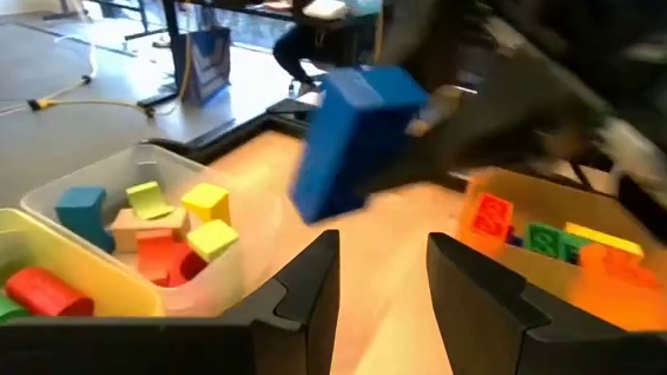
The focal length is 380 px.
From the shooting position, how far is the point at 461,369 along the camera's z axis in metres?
0.082

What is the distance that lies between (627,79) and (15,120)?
3135 millimetres

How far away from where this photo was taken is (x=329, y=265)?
0.267 feet

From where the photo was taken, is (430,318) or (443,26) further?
(430,318)

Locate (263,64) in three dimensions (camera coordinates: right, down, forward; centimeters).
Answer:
(-63.5, -111.7, 345.1)

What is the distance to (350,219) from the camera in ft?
1.391

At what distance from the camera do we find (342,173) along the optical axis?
138mm

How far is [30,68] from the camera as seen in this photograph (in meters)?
3.142

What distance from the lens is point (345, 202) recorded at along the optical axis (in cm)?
15.2

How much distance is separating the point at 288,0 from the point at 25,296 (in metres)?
1.963

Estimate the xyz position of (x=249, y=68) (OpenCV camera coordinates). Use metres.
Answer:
(-0.764, -1.075, 3.458)

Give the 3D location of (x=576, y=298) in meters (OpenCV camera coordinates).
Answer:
(0.202, 0.092, 0.312)

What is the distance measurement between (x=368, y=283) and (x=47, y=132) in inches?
105.55

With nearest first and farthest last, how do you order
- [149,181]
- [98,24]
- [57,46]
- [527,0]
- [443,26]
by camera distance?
1. [527,0]
2. [443,26]
3. [149,181]
4. [57,46]
5. [98,24]

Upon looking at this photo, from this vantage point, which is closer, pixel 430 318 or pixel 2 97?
pixel 430 318

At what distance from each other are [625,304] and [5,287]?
1.570 ft

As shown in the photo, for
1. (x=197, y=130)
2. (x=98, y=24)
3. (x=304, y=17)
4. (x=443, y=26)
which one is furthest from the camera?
(x=98, y=24)

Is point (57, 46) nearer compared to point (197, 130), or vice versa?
point (197, 130)

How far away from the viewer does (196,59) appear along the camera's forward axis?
2.669 meters

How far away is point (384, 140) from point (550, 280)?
26.0 centimetres

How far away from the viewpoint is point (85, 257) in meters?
0.273

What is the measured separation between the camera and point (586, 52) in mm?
123

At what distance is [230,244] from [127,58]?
12.934 feet
